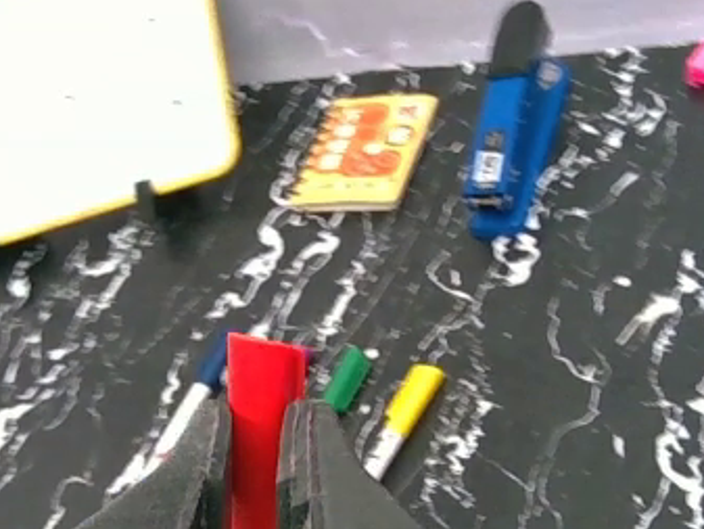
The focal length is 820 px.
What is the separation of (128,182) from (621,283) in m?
0.356

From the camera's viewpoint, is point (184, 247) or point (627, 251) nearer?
point (627, 251)

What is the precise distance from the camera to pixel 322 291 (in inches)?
19.72

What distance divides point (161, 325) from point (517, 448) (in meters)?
0.258

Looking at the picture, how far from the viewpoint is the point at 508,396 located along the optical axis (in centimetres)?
40.2

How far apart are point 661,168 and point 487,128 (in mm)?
98

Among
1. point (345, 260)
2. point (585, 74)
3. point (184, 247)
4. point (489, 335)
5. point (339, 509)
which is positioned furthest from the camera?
point (184, 247)

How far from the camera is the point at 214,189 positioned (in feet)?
2.025

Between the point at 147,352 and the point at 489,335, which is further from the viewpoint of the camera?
the point at 147,352

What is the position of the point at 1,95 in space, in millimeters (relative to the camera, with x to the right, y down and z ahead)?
(-281, -135, 652)

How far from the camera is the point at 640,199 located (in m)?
0.458

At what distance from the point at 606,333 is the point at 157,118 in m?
0.361

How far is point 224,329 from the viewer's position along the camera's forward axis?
20.04 inches

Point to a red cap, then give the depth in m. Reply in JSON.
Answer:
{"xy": [264, 383], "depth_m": 0.143}

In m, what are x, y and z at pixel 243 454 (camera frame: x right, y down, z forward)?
(-0.019, 0.034, 0.143)

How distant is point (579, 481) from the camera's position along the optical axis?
1.179 feet

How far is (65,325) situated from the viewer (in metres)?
0.574

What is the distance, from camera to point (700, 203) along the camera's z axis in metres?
0.440
